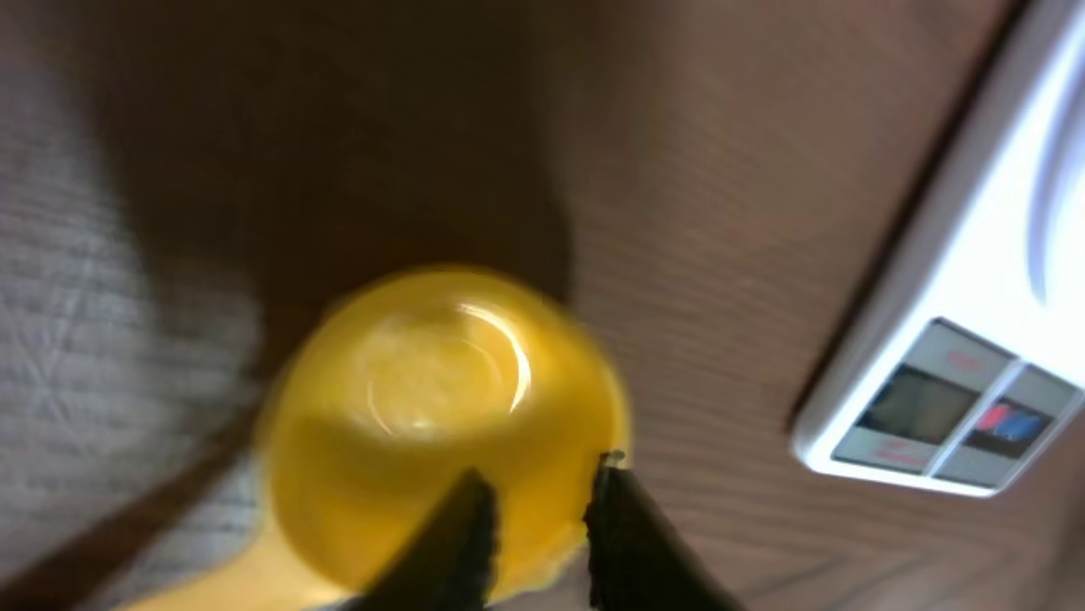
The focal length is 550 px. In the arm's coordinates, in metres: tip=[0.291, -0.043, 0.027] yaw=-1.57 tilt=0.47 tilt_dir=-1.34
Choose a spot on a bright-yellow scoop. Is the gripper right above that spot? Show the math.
Bright-yellow scoop: pixel (446, 381)
Going straight down, the gripper lands at: (486, 423)
Offset right in the image: about -0.007 m
Offset up in the image: about 0.010 m
Image right, in the arm's axes = (cos(yaw), sin(yaw)) = (cos(-1.57), sin(-1.57)) = (0.001, -1.000)
Image up, in the arm's axes = (-sin(yaw), cos(yaw)) = (1.000, 0.001)
Move = offset right * image right + offset up * image up = -0.007 * (0.001, -1.000) + 0.010 * (1.000, 0.001) = (0.010, 0.007) m
Target = tip + move = (0.291, -0.043) + (0.010, 0.007) = (0.301, -0.036) m
Length of the move = sqrt(0.010^2 + 0.007^2) = 0.012 m
Lined up (within 0.02 m)? 0.012 < 0.02, so yes
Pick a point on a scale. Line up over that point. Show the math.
Scale: pixel (946, 392)
Going straight down, the gripper lands at: (486, 423)
Offset right in the image: about 0.163 m
Offset up in the image: about -0.026 m, ignoring height (the point only appears above the landing spot because of the viewpoint)
Image right, in the arm's axes = (cos(yaw), sin(yaw)) = (cos(-1.57), sin(-1.57)) = (0.001, -1.000)
Image up, in the arm's axes = (-sin(yaw), cos(yaw)) = (1.000, 0.001)
Move = offset right * image right + offset up * image up = 0.163 * (0.001, -1.000) + (-0.026) * (1.000, 0.001) = (-0.026, -0.163) m
Target = tip + move = (0.291, -0.043) + (-0.026, -0.163) = (0.265, -0.206) m
Length of the move = sqrt((-0.026)^2 + (-0.163)^2) = 0.165 m
Lined up already (within 0.02 m)? 0.165 >= 0.02, so no
